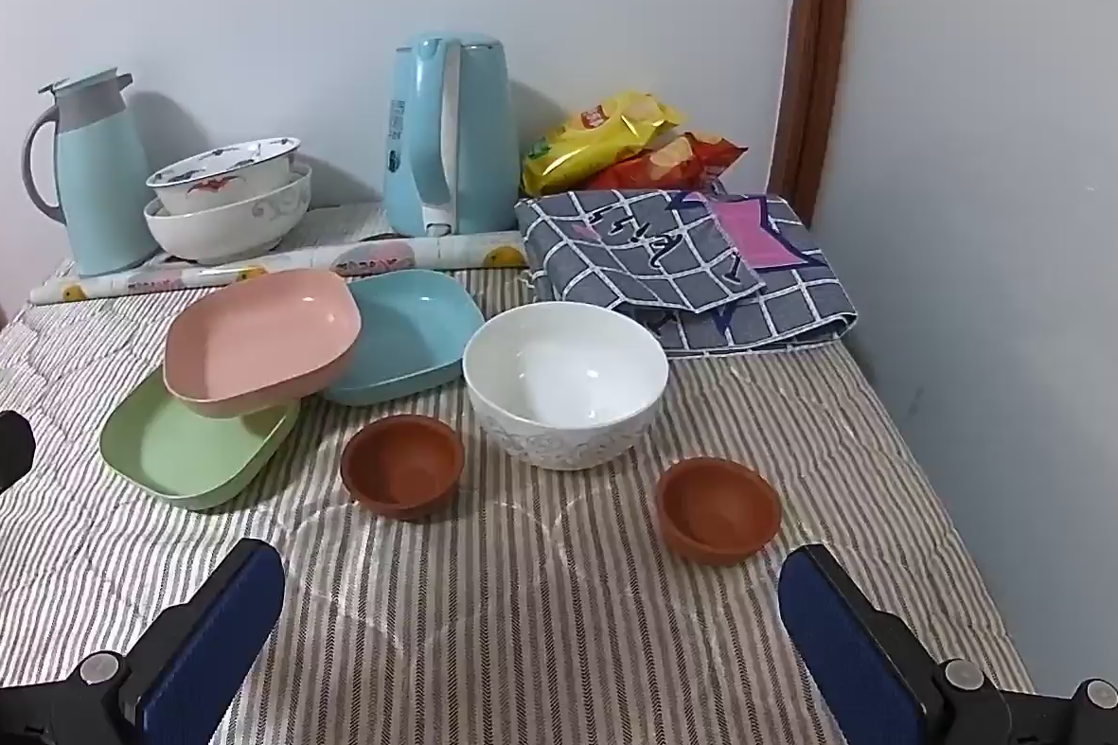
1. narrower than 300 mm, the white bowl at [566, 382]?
yes
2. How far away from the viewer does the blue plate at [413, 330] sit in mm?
460 mm
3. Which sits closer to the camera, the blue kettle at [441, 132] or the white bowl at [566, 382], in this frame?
the white bowl
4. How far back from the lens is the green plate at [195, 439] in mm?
366 mm
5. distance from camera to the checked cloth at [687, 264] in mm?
486 mm
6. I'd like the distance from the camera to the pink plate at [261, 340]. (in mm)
401 mm
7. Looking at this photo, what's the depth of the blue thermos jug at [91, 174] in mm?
486 mm
